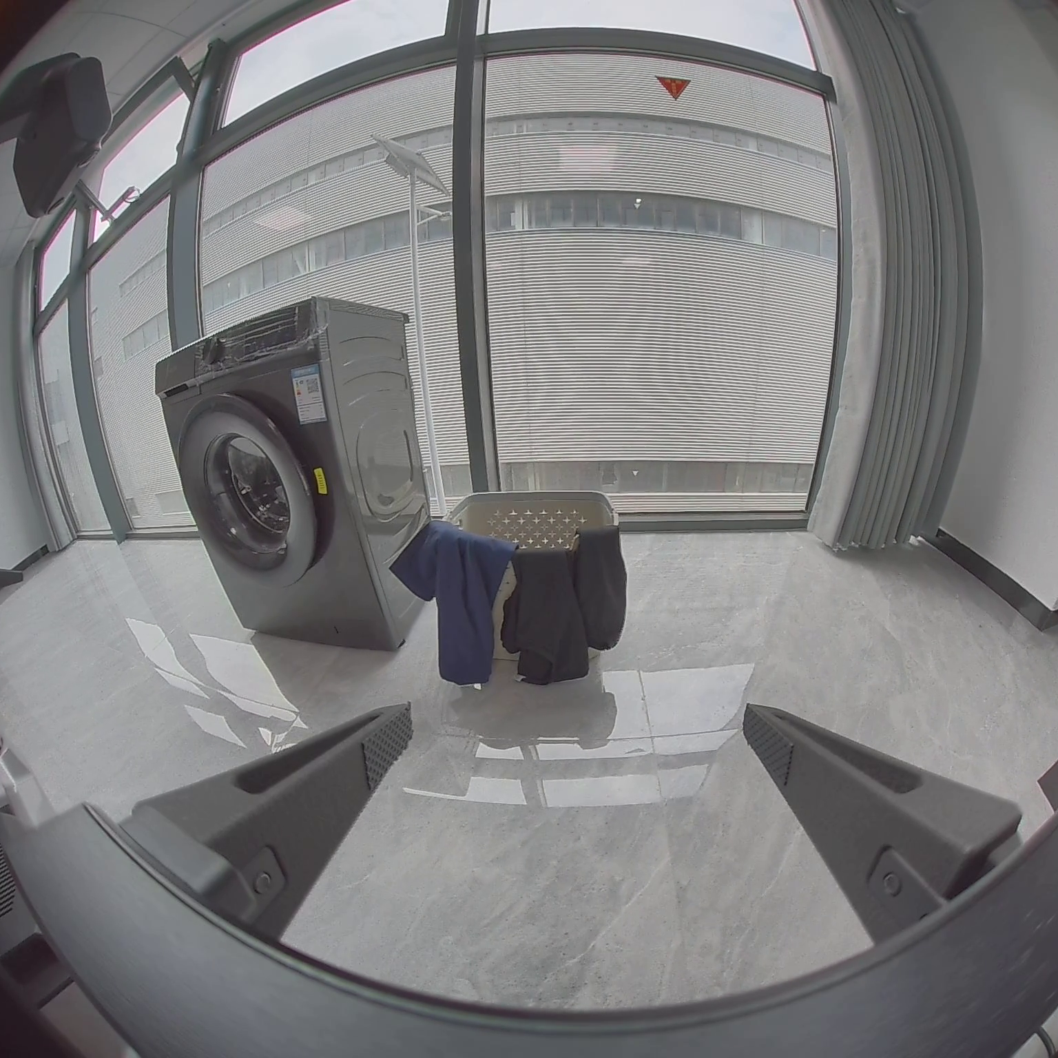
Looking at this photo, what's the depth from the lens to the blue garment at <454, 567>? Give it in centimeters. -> Roughly 66.5 centimeters.
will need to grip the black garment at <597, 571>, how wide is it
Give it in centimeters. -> Approximately 10.3 centimeters.
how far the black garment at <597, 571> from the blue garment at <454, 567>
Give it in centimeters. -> Best guess: 27.1 centimeters.
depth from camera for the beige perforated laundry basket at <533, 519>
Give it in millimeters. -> Close to 931 millimeters.
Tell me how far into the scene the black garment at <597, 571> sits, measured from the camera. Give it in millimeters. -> About 675 millimeters.
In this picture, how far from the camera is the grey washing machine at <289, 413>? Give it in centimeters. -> About 57.7 centimeters.
